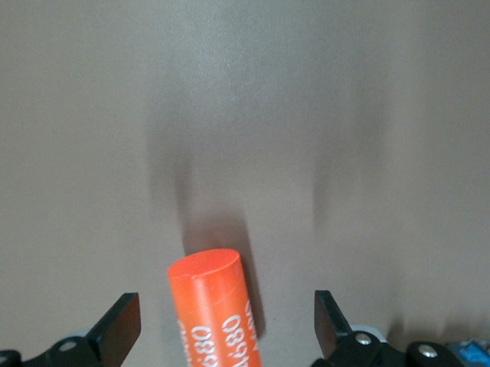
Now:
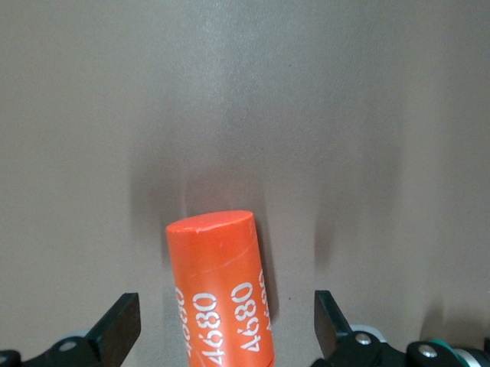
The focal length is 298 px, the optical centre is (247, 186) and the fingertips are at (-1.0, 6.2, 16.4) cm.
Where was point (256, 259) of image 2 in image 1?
[243, 294]
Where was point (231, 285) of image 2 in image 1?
[222, 318]
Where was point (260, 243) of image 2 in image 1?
[247, 275]
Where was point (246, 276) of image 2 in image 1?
[234, 310]
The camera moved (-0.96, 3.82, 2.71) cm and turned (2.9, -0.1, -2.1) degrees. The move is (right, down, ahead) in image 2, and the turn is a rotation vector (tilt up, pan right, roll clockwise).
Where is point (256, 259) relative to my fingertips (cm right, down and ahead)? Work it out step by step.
In image 1: (243, 294)
Lens distortion: small
Corrected for the turn = (243, 294) rotated by (-2.9, 0.1, 2.1) degrees = (239, 311)
Disparity in y = 311 - 259 = 52 px
Pixels from centre = 311 - 186 = 125 px
Depth = (focal length × move down - pixels from centre × move ahead) / disparity = (298 × 3.82 - 125 × 2.71) / 52 = (1138.36 - 338.75) / 52 = 799.61 / 52 = 15.4 cm
Right of the camera = (x - centre x) × depth / focal length = (256 - 247) × 15.4 / 298 = 0.5 cm
Down from the camera = (y - centre y) × depth / focal length = (259 - 186) × 15.4 / 298 = 3.8 cm
From the fingertips = (right, down, depth) - fingertips = (0.5, 3.8, 15.4) - (-1.0, 6.2, 16.4) = (1.5, -2.4, -1.0) cm
Would the fingertips close on that exact spot? no
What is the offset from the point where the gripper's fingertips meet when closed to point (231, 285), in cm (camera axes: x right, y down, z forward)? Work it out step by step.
In image 1: (222, 318)
Lens distortion: small
Corrected for the turn = (222, 318) rotated by (-2.9, 0.1, 2.1) degrees = (217, 335)
Disparity in y = 335 - 285 = 50 px
Pixels from centre = 335 - 186 = 149 px
Depth = (focal length × move down - pixels from centre × move ahead) / disparity = (298 × 3.82 - 149 × 2.71) / 50 = (1138.36 - 403.79) / 50 = 734.57 / 50 = 14.7 cm
Right of the camera = (x - centre x) × depth / focal length = (231 - 247) × 14.7 / 298 = -0.8 cm
Down from the camera = (y - centre y) × depth / focal length = (285 - 186) × 14.7 / 298 = 4.9 cm
From the fingertips = (right, down, depth) - fingertips = (-0.8, 4.9, 14.7) - (-1.0, 6.2, 16.4) = (0.2, -1.3, -1.7) cm
Would the fingertips close on that exact spot? maybe
